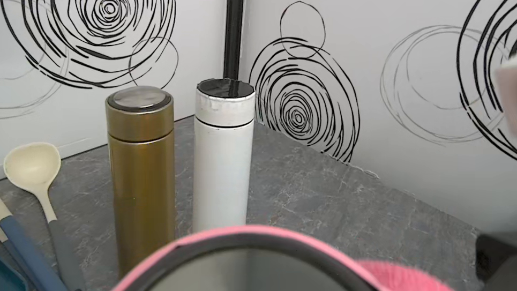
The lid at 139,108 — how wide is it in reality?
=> Approx. 0.060 m.
